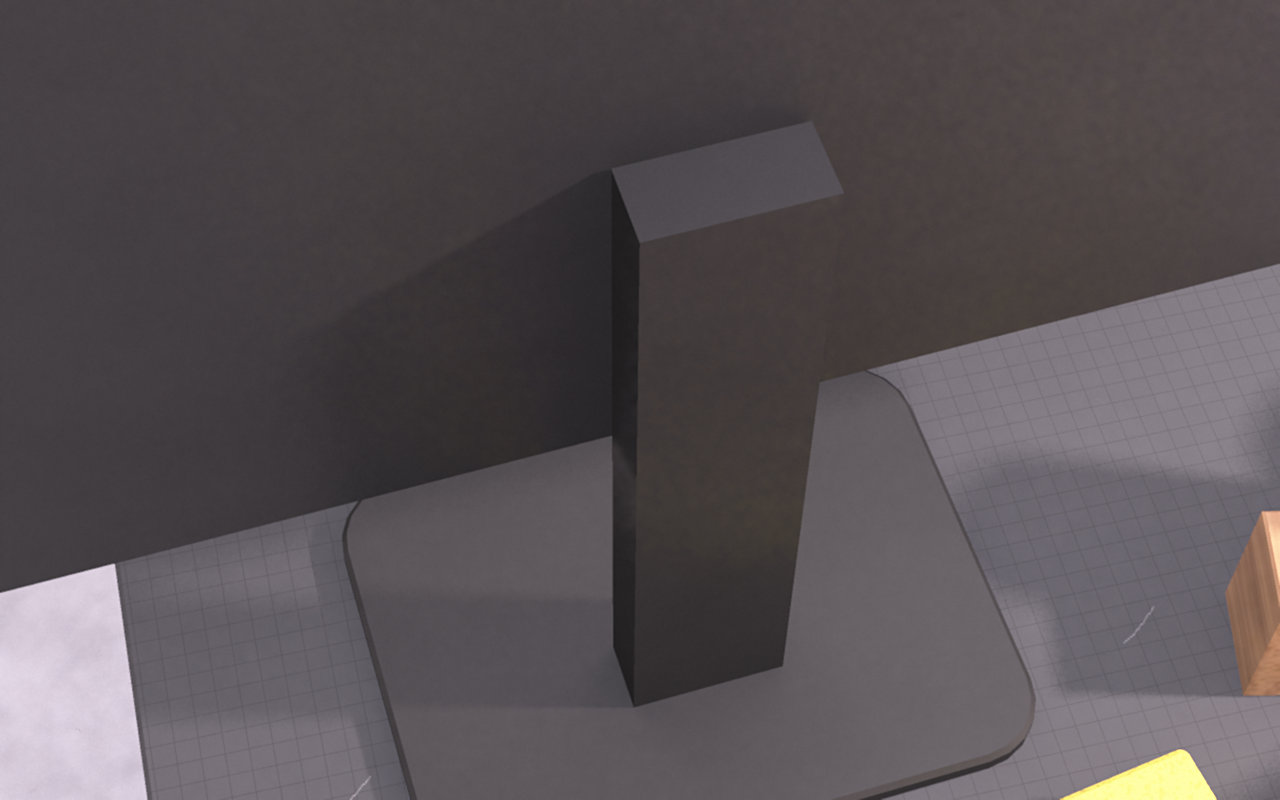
(1) what's the real distance point (888, 721) to point (822, 629)
Use m. A rough figure will do. Format: JSON
Solution: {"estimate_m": 0.04}
(2) Estimate the camera's range to point (888, 721). Use m. A rough figure will do. Format: JSON
Solution: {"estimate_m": 0.83}
(3) Estimate the true distance between point (1240, 279) and point (1261, 720). Use m. A rough figure will do. Format: JSON
Solution: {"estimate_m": 0.19}
(4) Taking 2 m as the threshold, is point (1240, 279) beyond it from the camera? Format: JSON
Solution: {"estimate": false}
